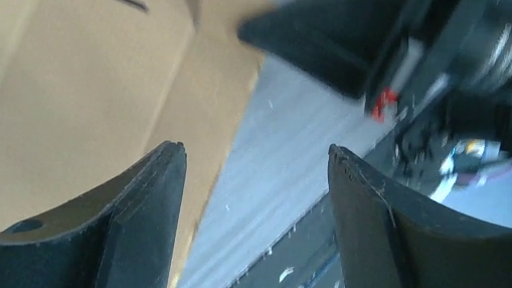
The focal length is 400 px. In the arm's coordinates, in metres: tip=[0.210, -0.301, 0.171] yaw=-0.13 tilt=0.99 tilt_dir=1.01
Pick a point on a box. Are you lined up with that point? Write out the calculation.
Box: at (99, 54)
Where the gripper would land, going straight down: (140, 128)
Offset right in the image ≈ -0.029 m
Offset up in the image ≈ 0.051 m
Image right, in the arm's axes = (cos(yaw), sin(yaw)) = (cos(-0.13), sin(-0.13)) = (0.992, -0.130)
Image up, in the arm's axes = (-sin(yaw), cos(yaw)) = (0.130, 0.992)
Move = offset right × image right + offset up × image up = -0.029 × (0.992, -0.130) + 0.051 × (0.130, 0.992) = (-0.022, 0.054) m
New position = tip + move = (0.210, -0.301) + (-0.022, 0.054) = (0.188, -0.247) m
Length of the move = √((-0.022)² + 0.054²) = 0.058 m
Lined up (within 0.02 m)? 0.058 ≥ 0.02, so no
